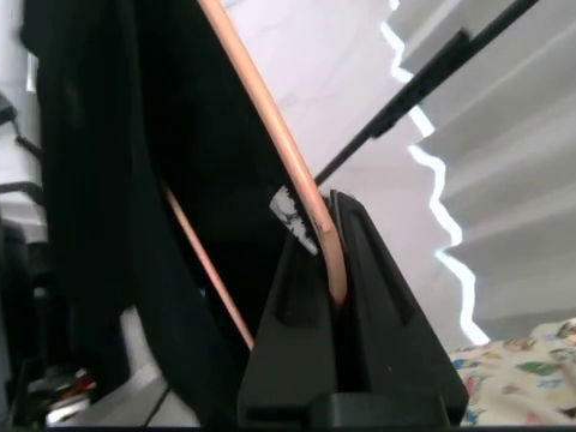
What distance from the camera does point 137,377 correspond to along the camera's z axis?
70.1cm

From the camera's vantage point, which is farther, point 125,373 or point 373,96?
point 373,96

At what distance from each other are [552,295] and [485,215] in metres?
0.33

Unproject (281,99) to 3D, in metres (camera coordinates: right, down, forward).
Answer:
(-0.021, -0.391, 1.293)

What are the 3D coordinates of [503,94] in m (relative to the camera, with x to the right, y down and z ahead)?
(0.666, -0.377, 1.171)

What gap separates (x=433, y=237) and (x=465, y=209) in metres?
0.16

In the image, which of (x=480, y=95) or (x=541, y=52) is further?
(x=480, y=95)

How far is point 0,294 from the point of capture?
314 mm

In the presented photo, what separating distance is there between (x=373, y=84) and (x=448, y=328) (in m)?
0.90

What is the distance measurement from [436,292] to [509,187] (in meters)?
0.40

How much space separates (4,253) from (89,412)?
1.457 ft

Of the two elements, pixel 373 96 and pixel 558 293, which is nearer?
pixel 558 293

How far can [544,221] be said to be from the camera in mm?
1069

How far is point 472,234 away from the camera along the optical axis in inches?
51.54

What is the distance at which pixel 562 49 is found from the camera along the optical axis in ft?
3.27

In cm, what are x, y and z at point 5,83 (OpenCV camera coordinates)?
(-73.9, -34.8, 100.5)

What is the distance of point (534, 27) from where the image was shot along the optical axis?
3.481 ft

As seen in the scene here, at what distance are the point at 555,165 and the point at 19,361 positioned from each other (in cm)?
123.8

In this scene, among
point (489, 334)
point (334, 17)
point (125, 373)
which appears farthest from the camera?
point (334, 17)

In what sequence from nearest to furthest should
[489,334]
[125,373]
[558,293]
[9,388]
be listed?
1. [9,388]
2. [125,373]
3. [558,293]
4. [489,334]

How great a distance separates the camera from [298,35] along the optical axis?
4.569 ft

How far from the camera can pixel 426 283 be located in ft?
4.12

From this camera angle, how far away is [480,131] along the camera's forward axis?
1.27m
